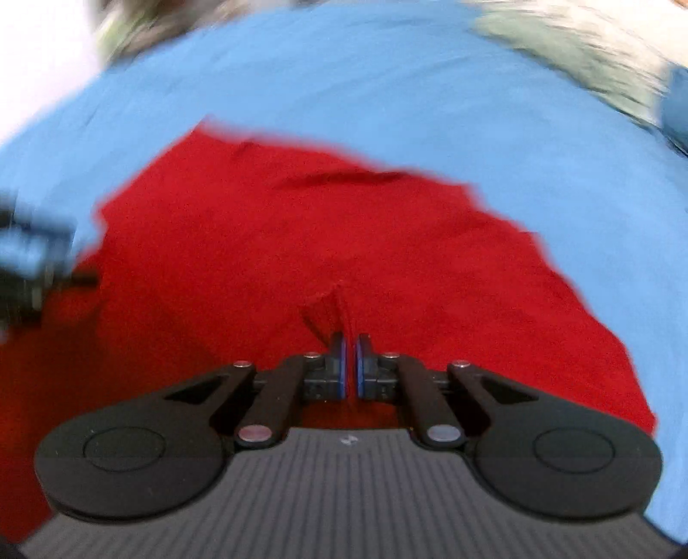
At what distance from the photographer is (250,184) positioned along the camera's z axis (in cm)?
26.2

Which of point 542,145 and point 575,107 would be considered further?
point 575,107

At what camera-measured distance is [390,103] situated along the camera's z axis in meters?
0.380

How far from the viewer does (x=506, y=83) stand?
544 millimetres

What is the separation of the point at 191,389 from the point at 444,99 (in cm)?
49.7

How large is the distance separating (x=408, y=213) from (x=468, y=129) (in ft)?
0.692

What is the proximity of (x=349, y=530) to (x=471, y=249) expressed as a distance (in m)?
0.243

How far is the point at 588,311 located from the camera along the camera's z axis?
9.05 inches

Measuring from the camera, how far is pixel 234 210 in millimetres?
242

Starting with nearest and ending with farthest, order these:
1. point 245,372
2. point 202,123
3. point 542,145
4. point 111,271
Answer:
1. point 245,372
2. point 111,271
3. point 202,123
4. point 542,145

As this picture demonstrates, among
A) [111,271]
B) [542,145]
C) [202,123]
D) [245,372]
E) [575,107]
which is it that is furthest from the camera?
[575,107]

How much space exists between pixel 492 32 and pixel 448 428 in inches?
41.42

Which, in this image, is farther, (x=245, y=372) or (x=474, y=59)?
(x=474, y=59)

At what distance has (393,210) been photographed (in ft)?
0.863

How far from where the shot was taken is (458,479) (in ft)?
0.152

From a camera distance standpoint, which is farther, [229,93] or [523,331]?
[229,93]

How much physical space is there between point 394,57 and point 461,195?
1.326 ft

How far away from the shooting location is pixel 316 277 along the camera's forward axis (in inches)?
8.11

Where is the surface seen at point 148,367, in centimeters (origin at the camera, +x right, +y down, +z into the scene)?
(-11.6, 5.1, 15.6)

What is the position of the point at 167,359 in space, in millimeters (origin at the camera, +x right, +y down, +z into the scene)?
(-105, 46, 161)

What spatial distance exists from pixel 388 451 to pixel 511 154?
0.410m

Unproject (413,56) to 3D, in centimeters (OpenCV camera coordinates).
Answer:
(12.9, -44.7, 52.7)

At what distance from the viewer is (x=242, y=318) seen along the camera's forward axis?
184mm
